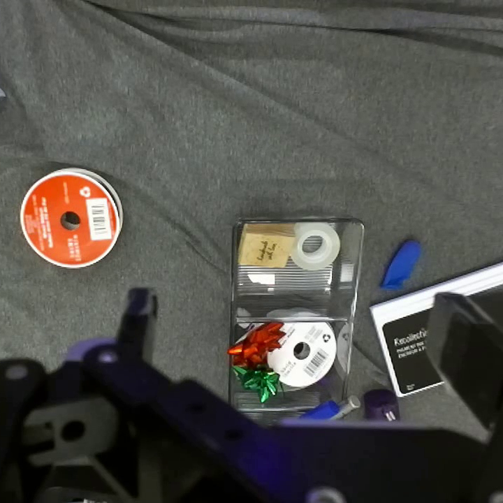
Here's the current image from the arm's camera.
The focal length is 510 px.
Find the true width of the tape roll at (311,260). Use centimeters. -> 5.2
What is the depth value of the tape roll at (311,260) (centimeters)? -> 55.5
